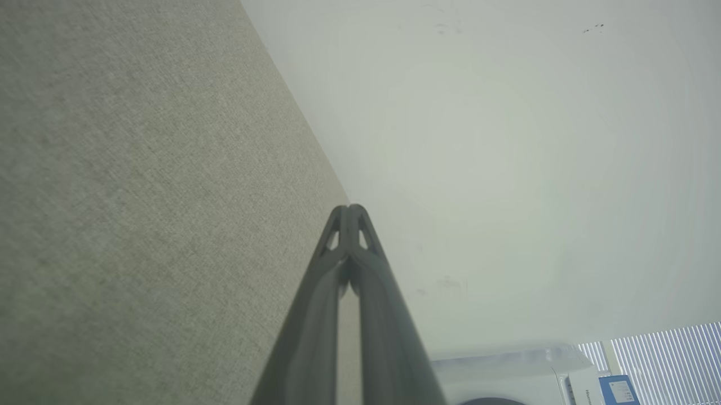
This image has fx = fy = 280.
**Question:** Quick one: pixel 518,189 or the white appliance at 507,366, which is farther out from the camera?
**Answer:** The white appliance at 507,366.

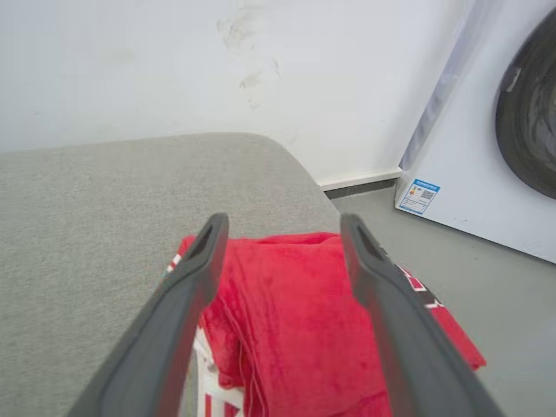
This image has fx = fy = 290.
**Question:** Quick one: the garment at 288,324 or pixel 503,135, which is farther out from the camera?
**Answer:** Pixel 503,135.

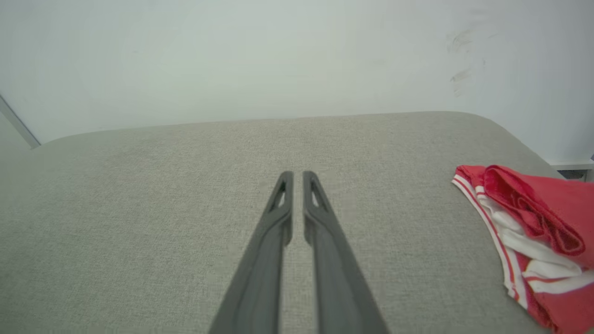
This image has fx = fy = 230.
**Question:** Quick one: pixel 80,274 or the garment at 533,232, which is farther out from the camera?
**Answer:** Pixel 80,274.

